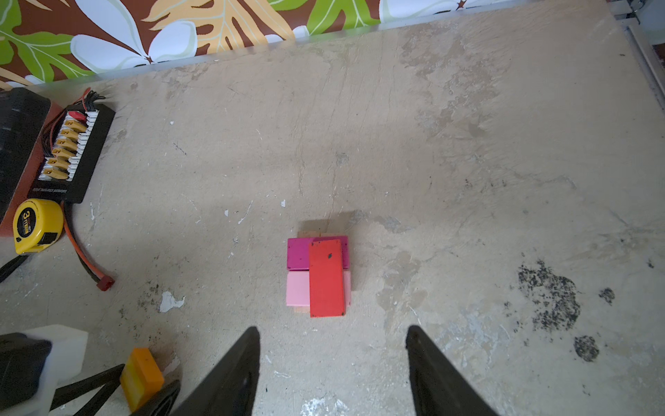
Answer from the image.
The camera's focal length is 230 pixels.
Between the tower seen at x=326, y=277 and the magenta block seen at x=298, y=254, the object the gripper's fingertips would have to travel a shorter distance to reach is the tower.
Increasing the gripper's distance from the pink block seen at x=297, y=293 requires a lateral move to the right.
